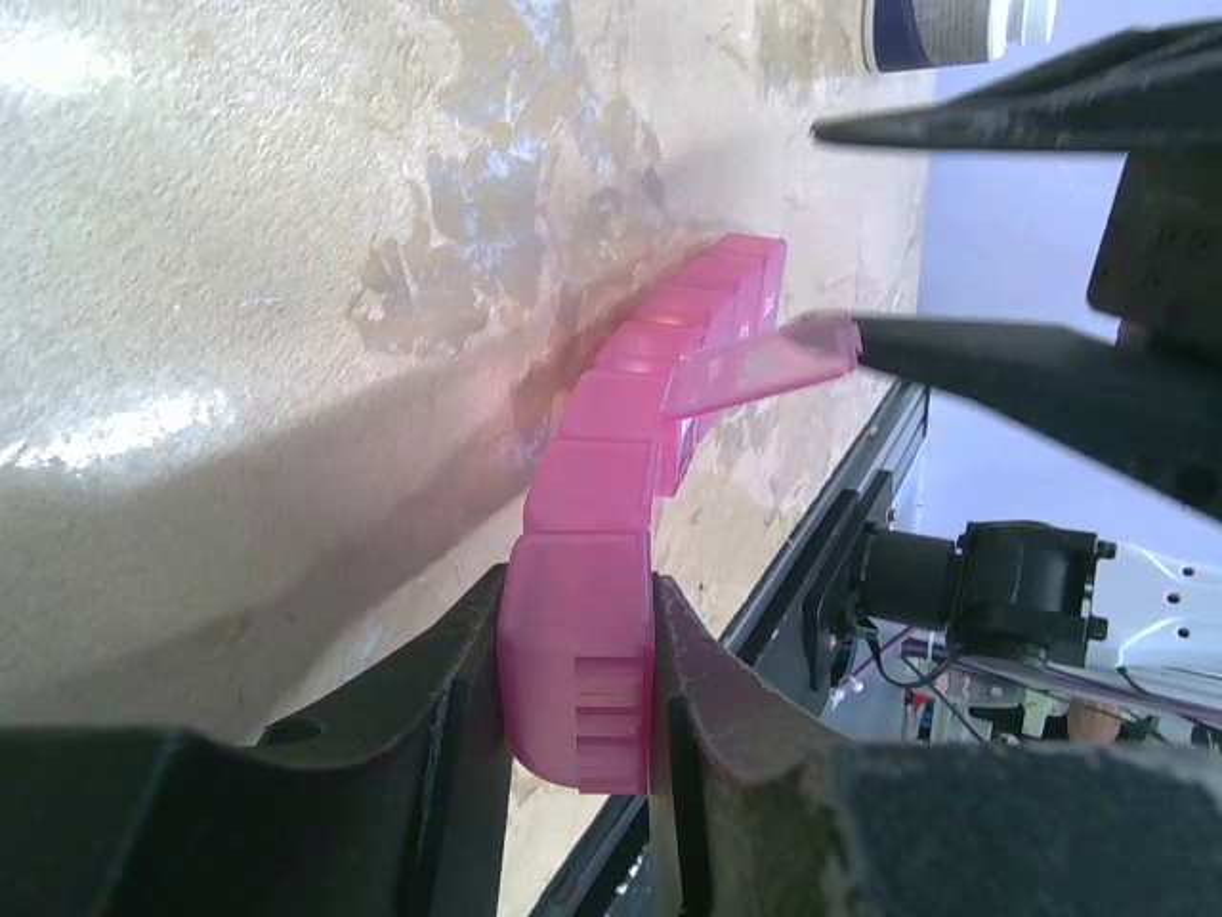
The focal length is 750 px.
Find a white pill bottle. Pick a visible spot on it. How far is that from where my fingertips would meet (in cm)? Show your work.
Where the fingertips would meet: pixel (581, 587), depth ≈ 14.8 cm
White pill bottle: pixel (909, 33), depth ≈ 38.0 cm
Forward = object depth - fingertip depth = 38.0 - 14.8 = 23.2 cm
Right of the fingertips ≈ 15.6 cm
Down from the fingertips ≈ -24.7 cm
Distance = √(forward² + right² + down²) = √(23.2² + 15.6² + (-24.7)²) = 37.3 cm
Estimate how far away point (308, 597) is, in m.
0.136
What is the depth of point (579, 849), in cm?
24.6
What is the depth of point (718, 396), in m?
0.161
